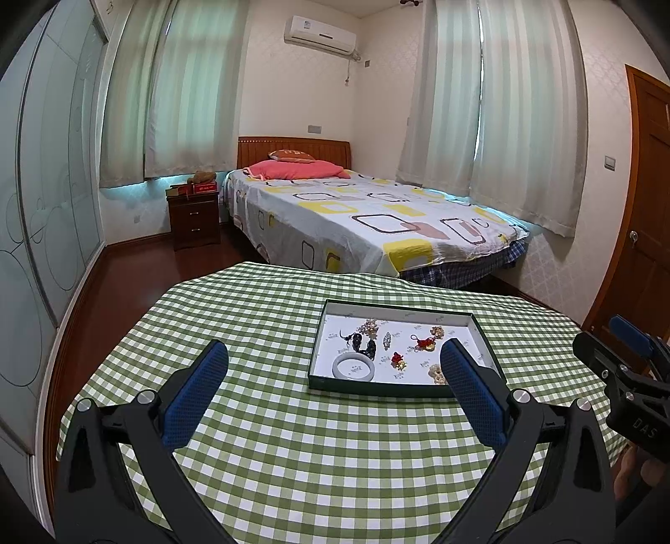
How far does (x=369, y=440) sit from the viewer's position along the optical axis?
0.939 ft

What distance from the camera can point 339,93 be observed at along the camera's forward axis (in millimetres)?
2531

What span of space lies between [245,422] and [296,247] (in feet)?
2.974

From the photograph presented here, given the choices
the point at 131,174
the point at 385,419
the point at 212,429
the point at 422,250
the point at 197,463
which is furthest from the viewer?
the point at 131,174

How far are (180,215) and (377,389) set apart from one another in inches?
82.26

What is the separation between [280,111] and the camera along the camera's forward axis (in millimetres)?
2290

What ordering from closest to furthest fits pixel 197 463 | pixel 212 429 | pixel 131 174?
pixel 197 463
pixel 212 429
pixel 131 174

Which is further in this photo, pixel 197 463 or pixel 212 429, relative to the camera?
pixel 212 429

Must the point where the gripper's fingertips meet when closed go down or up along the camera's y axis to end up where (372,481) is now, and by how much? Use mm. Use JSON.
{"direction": "down", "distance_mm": 218}

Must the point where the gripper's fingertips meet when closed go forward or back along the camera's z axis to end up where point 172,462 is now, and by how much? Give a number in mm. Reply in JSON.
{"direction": "back", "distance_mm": 88}

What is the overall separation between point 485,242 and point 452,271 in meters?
0.361

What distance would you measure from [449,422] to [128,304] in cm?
170.8

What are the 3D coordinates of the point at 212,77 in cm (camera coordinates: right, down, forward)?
(-111.1, -175.3, 166.1)

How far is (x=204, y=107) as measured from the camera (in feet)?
5.801

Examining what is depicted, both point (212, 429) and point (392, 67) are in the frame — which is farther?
point (392, 67)

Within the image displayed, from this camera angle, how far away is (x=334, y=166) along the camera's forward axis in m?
2.338

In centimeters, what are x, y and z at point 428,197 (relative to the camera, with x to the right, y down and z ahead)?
(70.5, -55.1, 180.8)

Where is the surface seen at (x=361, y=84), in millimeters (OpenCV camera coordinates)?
(309, -2200, 2477)

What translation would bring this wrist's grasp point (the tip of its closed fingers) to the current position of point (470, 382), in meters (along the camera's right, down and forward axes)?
(0.051, 0.008, -0.049)

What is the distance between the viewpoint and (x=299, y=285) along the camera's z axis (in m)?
0.637

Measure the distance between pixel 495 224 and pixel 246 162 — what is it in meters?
2.203

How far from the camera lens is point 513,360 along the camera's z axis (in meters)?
0.418

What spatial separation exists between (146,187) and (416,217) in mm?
2259

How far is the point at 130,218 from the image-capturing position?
182.5cm

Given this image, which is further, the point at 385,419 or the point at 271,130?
the point at 271,130

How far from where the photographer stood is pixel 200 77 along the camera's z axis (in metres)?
1.595

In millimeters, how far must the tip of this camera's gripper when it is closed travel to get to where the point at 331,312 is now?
409
